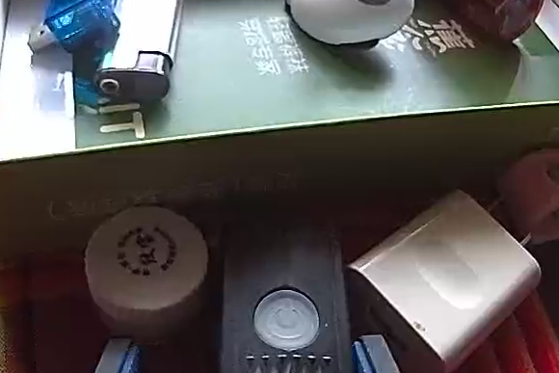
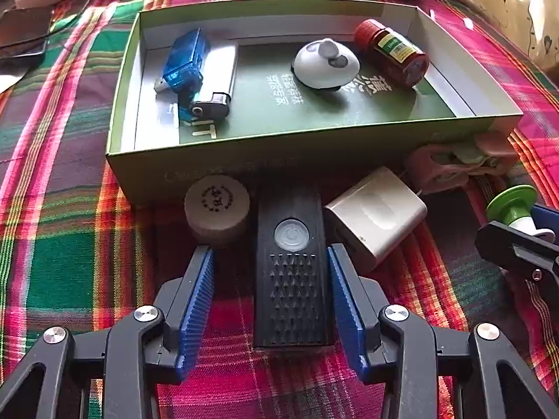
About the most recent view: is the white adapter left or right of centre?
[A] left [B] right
B
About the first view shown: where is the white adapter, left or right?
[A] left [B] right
B
